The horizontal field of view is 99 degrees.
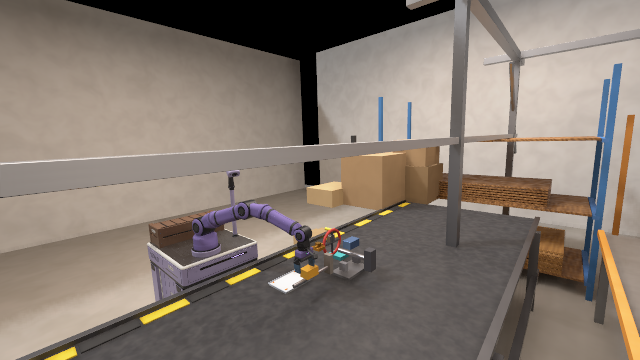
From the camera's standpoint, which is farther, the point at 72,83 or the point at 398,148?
the point at 72,83

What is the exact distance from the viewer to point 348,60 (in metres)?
7.600

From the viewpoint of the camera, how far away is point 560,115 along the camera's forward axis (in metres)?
4.834

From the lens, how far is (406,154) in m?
3.597

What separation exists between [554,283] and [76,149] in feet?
25.377

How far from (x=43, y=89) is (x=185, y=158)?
6.353 m

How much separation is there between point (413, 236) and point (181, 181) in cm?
593.3

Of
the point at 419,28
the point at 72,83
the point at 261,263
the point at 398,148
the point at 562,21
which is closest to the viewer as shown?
the point at 398,148

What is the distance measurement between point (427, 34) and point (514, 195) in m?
4.535

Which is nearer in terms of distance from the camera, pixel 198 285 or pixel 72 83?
pixel 198 285

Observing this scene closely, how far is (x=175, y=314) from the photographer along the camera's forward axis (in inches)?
55.46

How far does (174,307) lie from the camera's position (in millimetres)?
1454

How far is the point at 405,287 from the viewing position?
1592 mm

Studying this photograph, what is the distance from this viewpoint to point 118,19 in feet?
17.931

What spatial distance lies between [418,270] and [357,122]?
6.294 metres

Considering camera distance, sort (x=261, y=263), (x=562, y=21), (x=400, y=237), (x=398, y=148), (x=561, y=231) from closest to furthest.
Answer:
(x=398, y=148) < (x=261, y=263) < (x=400, y=237) < (x=561, y=231) < (x=562, y=21)

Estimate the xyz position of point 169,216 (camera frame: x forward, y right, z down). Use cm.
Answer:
(646.1, -355.0, 86.1)

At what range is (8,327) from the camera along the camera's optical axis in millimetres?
2663

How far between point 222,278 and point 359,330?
3.054ft

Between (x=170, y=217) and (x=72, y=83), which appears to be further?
(x=170, y=217)

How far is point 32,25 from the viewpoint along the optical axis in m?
4.615

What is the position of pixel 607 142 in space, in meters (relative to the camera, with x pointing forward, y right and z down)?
(2.555, 2.682, -0.350)

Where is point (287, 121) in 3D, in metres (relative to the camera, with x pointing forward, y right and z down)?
(8.921, -1.059, -1.905)
